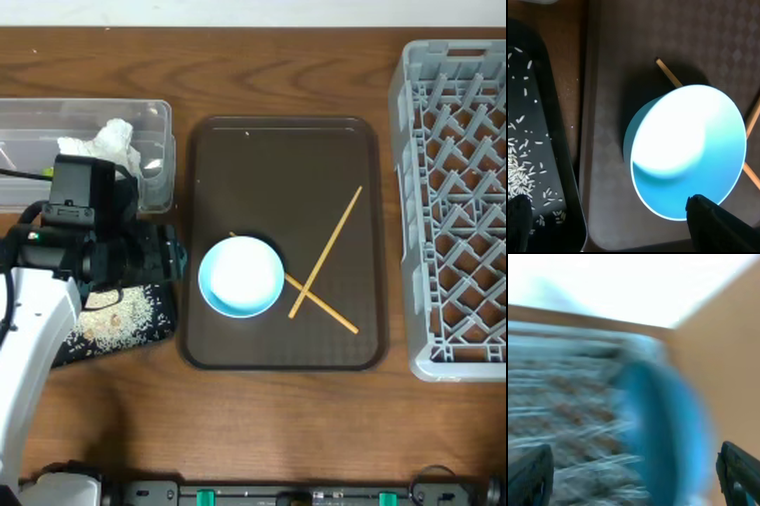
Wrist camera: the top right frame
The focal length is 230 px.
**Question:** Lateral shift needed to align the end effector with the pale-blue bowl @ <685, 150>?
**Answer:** Right by 0.082 metres.

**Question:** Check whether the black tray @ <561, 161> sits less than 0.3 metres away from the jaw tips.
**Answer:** Yep.

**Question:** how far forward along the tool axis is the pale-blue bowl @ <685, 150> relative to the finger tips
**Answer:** 0.134 metres.

